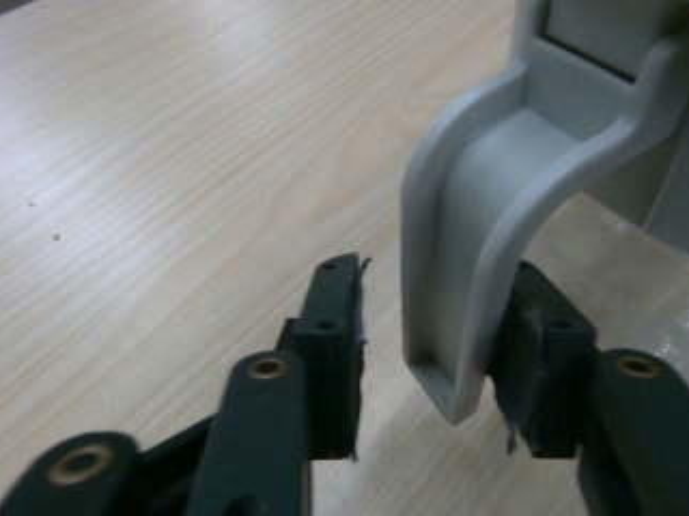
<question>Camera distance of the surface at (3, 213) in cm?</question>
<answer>21.4 cm</answer>
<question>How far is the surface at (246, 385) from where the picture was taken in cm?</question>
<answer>6.7 cm</answer>
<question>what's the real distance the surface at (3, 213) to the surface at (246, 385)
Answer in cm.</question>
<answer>20.2 cm</answer>
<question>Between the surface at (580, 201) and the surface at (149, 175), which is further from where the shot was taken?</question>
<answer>the surface at (149, 175)</answer>
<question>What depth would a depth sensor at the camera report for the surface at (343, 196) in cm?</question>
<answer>19.0 cm</answer>
